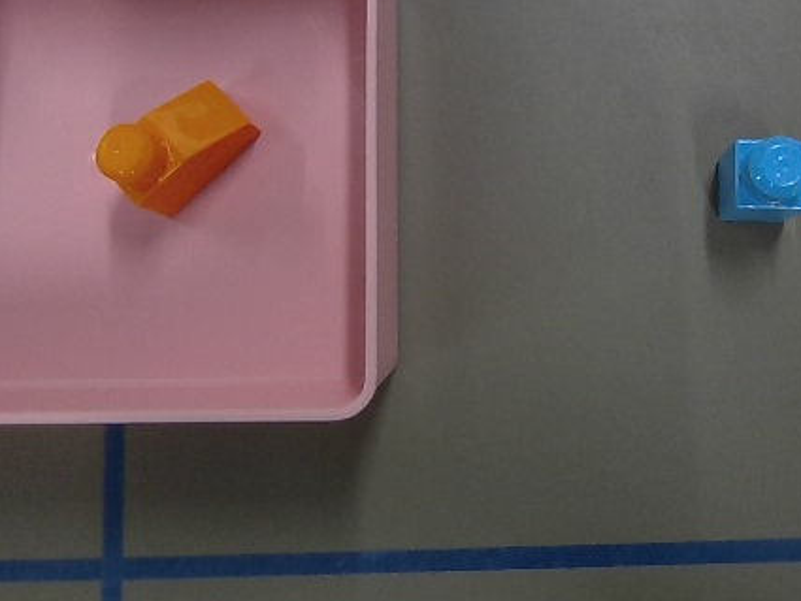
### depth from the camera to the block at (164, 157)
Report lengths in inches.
approx. 15.5 in

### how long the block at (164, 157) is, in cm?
approx. 6.7 cm

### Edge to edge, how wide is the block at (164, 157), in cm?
approx. 4.3 cm

